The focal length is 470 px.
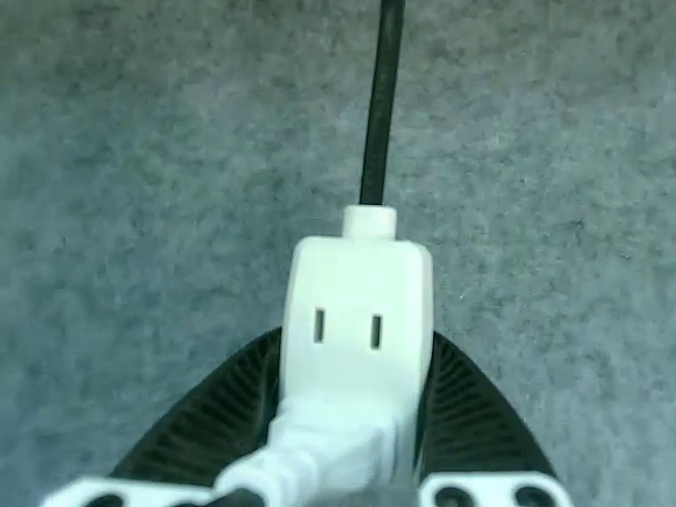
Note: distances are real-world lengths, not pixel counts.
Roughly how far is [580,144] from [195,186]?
5.42 inches

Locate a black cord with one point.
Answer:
[378, 105]

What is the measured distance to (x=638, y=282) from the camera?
157 mm

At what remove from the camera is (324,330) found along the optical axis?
0.105 meters

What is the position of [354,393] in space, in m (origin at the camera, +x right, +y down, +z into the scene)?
(0.001, 0.030, 0.104)

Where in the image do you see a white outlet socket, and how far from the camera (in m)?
[359,297], 0.105 m

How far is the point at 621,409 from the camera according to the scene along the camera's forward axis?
0.147 metres

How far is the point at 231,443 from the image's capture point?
0.084 m

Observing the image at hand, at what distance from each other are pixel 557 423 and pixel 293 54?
0.158 metres

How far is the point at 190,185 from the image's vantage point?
0.564 ft

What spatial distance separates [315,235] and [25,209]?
4.17 inches

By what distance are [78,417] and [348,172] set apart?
0.120 m

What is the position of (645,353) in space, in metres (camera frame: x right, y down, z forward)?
(0.092, 0.031, 0.149)

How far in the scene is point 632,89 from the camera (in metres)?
0.173

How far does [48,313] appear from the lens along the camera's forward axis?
163 millimetres

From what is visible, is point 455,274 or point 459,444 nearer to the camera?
point 459,444

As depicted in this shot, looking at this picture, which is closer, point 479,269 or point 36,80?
point 479,269

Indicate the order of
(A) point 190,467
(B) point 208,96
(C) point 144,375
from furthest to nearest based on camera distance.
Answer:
1. (B) point 208,96
2. (C) point 144,375
3. (A) point 190,467

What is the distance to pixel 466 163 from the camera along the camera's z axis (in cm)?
16.9
